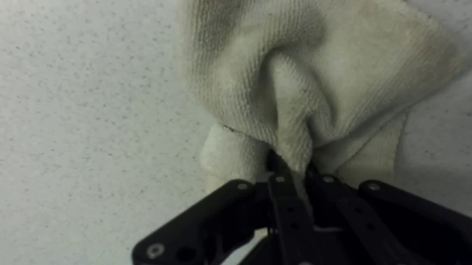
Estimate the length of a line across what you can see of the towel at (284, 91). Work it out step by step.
Real size ≈ 13.5 cm
Edges: (194, 96), (445, 84)
Size in the image = sqrt((445 - 194)^2 + (96 - 84)^2) = 251 px
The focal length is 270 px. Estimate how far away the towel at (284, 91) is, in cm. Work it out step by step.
Depth = focal length * real size / size in the image = 270 * 13.5 / 251 = 14.5 cm
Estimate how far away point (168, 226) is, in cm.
9.6
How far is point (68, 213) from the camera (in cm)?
22.2
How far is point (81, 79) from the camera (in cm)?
17.4
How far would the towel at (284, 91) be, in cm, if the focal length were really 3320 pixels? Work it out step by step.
Depth = focal length * real size / size in the image = 3320 * 13.5 / 251 = 178.6 cm
